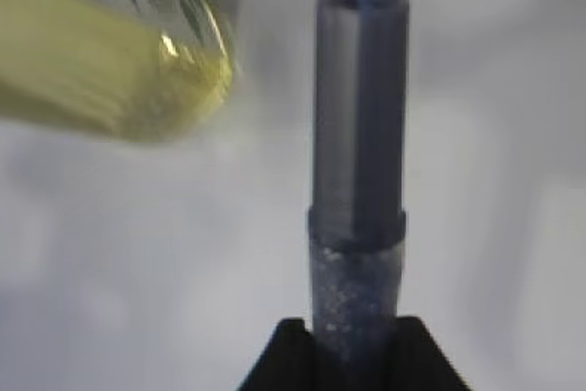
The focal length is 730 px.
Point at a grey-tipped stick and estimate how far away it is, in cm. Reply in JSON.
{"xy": [360, 27], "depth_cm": 8.9}
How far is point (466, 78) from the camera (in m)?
0.264
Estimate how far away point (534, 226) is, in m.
0.254
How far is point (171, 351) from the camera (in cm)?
30.2
